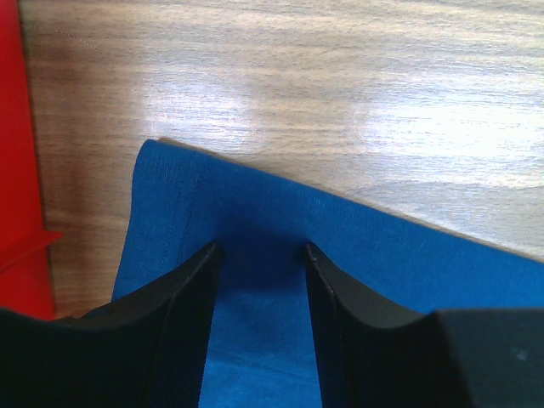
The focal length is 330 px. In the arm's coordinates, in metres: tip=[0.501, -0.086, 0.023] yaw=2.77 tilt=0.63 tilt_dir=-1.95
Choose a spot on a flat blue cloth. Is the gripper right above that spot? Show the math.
Flat blue cloth: at (382, 255)
Spot straight below the gripper: (260, 248)
Gap right in the picture ~ 0.056 m
Gap up in the picture ~ -0.003 m
Picture right, in the arm's axes = (cos(yaw), sin(yaw)) = (cos(2.77), sin(2.77)) = (-0.932, 0.363)
Picture up, in the arm's axes = (-sin(yaw), cos(yaw)) = (-0.363, -0.932)
Move = gap right * picture right + gap up * picture up = 0.056 * (-0.932, 0.363) + (-0.003) * (-0.363, -0.932) = (-0.051, 0.023) m
Goal = tip + move = (0.501, -0.086) + (-0.051, 0.023) = (0.450, -0.063) m
Length of the move = sqrt((-0.051)**2 + 0.023**2) = 0.056 m
Lined up (within 0.02 m)? 0.056 >= 0.02, so no
